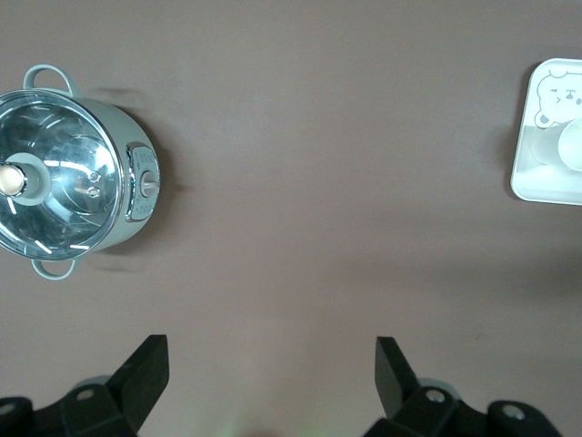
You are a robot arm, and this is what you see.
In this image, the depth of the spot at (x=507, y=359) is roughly 63 cm.
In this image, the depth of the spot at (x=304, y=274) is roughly 63 cm.
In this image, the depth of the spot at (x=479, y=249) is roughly 60 cm.
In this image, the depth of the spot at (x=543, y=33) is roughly 54 cm.
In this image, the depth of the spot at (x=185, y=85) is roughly 59 cm.
